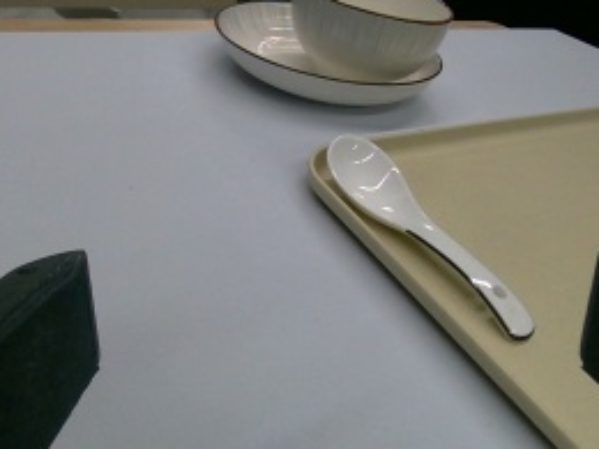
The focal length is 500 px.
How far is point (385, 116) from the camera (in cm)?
36.8
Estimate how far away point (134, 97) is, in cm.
32.3
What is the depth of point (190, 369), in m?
0.17
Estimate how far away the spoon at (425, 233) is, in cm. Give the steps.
True size ≈ 13.3 cm
Edge pixels: (332, 141), (528, 336)
Apparent size = √((528 − 332)² + (336 − 141)²) = 276 px
Distance from the camera = focal length × true size / apparent size = 500 × 13.3 / 276 = 24.1 cm
